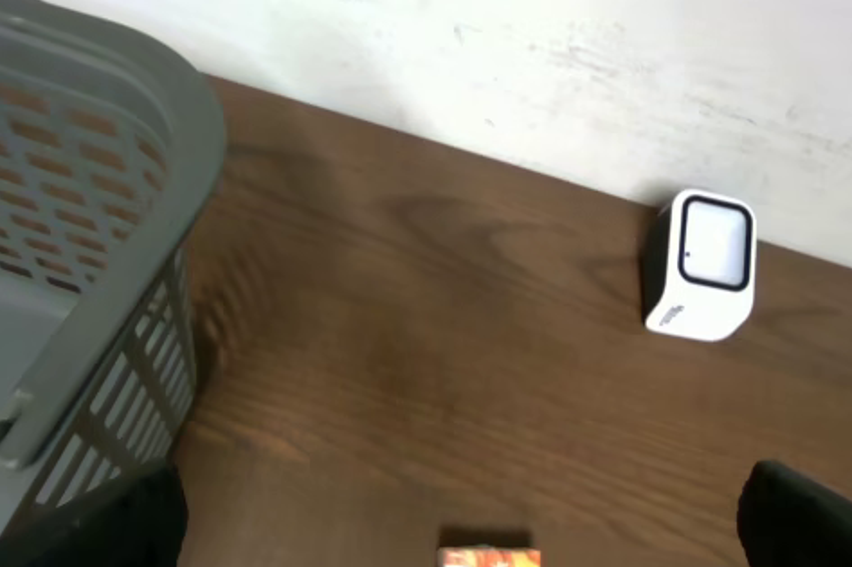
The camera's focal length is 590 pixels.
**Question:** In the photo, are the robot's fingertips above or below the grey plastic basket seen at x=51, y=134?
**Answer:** In the photo, the robot's fingertips are below the grey plastic basket seen at x=51, y=134.

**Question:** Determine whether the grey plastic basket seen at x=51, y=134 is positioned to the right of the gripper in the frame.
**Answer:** No.

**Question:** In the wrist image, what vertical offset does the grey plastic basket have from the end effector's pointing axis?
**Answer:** You need 0.3 centimetres up.

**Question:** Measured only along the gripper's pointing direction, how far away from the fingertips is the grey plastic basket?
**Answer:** I'd say 26.7 centimetres.

